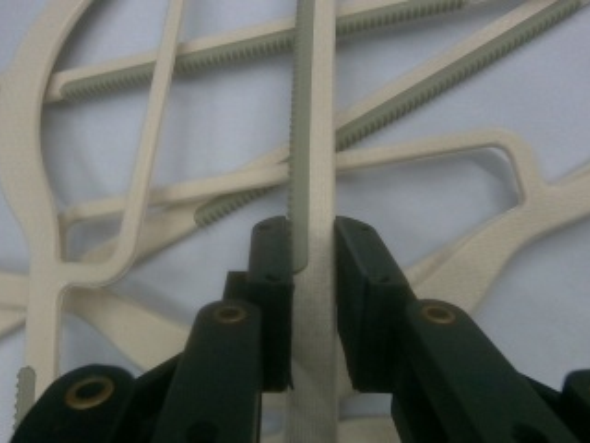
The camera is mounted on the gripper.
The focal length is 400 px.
Prompt: distance camera pixel (168, 34)
Give it in metres.
Response: About 0.153 m.

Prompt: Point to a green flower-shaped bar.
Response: I don't see the green flower-shaped bar anywhere in the frame.

Prompt: Where in the image can you see any ribbed grey-edged bar?
Response: (312, 111)

